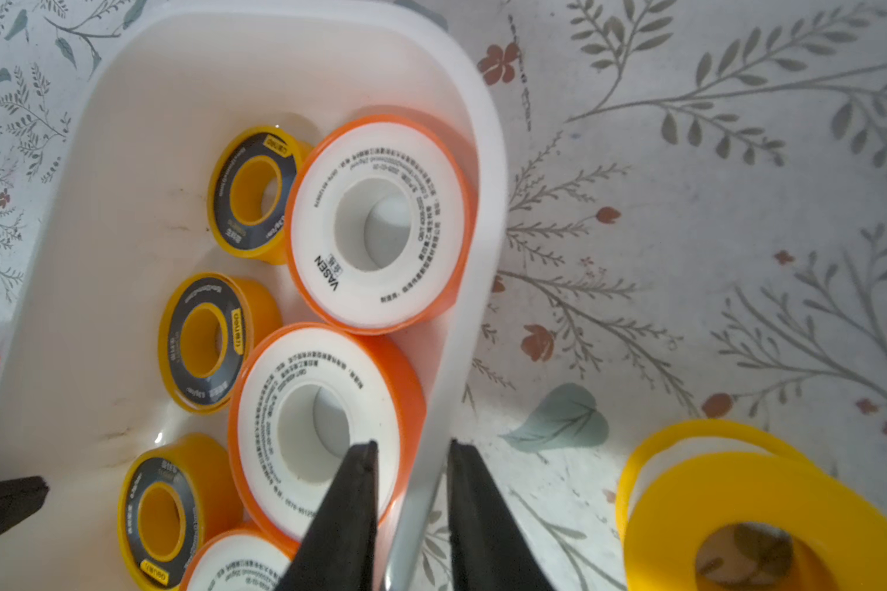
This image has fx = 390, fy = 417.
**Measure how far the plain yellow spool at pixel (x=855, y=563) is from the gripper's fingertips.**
9.7 cm

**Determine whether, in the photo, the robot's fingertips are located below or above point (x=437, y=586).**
above

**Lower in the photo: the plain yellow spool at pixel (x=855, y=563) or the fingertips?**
the plain yellow spool at pixel (x=855, y=563)

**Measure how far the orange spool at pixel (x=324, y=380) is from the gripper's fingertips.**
5.4 cm

